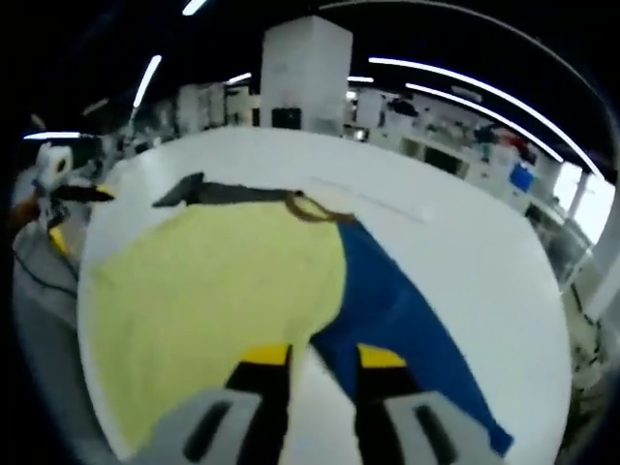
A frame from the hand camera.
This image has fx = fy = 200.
Which is farther out, the spot at (270,123) or the spot at (288,139)? Tell me briefly. I'd go with the spot at (270,123).
For the log: distance between the spot at (270,123) and the spot at (455,118) in metres? Tell me briefly. Approximately 4.56 m.
Depth estimate for the spot at (454,107), please. Report lengths in metres. Tell me briefly. I'd say 3.42 m.
Which object has the greater depth, the spot at (263,252) or the spot at (468,139)? Tell me briefly. My answer is the spot at (468,139).
Distance from the spot at (288,139) to the spot at (263,252) in metres? Tell me briefly. About 0.82 m.
Determine whether the spot at (259,253) is positioned at a distance of less than 0.1 m from the camera. Answer yes or no. no
